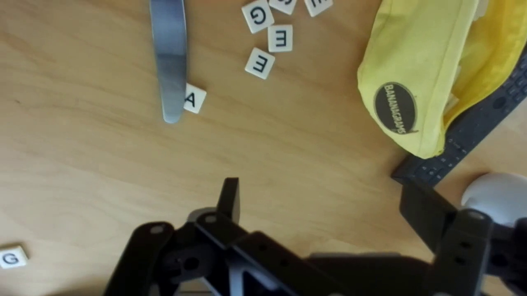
Query: From this camera angle, which side of the tile located at [260, 62] should you search to find the yellow pouch: left or right?
Result: right
Query: To touch the yellow pouch and then the tile located at [260, 62], should the gripper travel to the left or right?
Result: left
